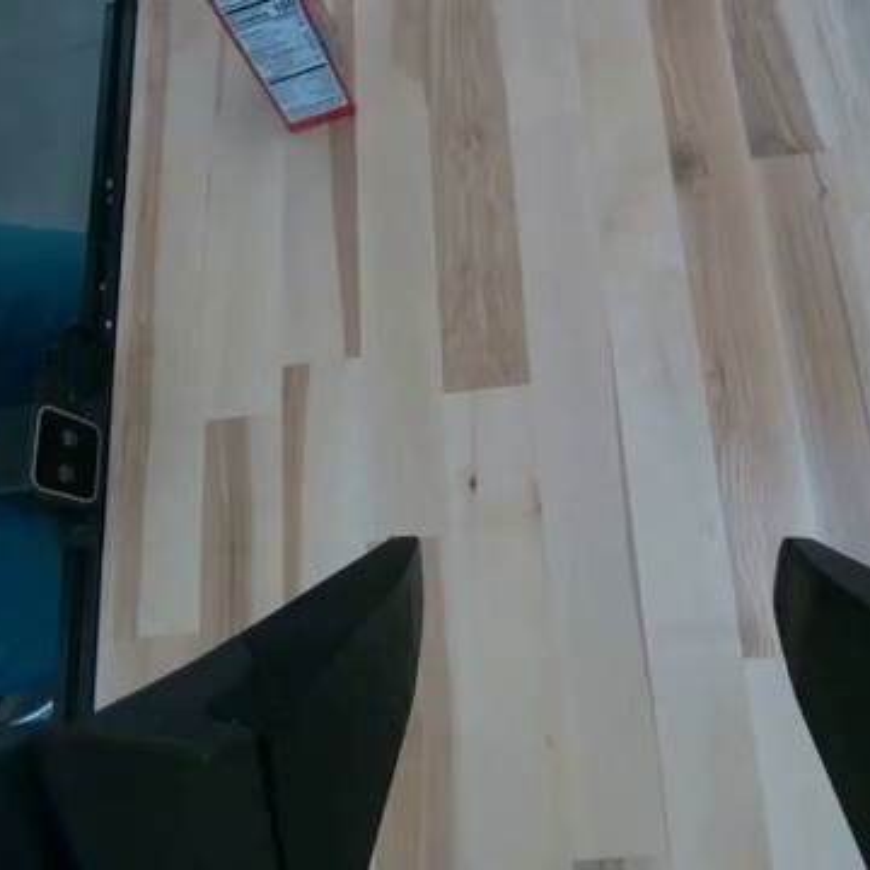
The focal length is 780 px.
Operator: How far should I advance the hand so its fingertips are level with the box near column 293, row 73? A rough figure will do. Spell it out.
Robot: thirty-seven centimetres
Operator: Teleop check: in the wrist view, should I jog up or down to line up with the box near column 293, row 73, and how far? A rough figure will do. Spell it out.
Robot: up nine centimetres
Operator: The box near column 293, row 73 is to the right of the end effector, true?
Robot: nope
